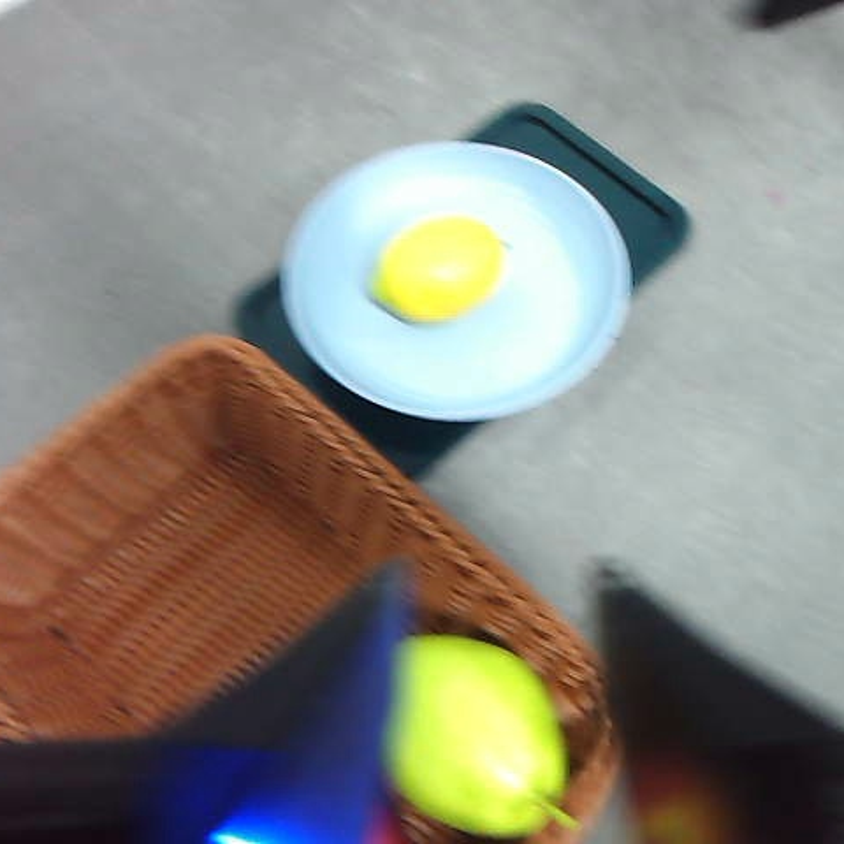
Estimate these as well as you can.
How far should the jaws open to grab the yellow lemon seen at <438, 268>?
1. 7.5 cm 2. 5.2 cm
1

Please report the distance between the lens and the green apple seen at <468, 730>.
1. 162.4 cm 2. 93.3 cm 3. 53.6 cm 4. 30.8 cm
4

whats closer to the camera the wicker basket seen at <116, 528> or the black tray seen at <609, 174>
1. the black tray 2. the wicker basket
2

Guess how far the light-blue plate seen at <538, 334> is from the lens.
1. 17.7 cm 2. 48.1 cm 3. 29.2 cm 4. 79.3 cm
2

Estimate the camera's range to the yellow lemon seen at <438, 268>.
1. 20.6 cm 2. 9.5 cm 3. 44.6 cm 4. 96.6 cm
3

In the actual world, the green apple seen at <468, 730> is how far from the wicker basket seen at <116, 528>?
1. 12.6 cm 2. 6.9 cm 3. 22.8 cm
3

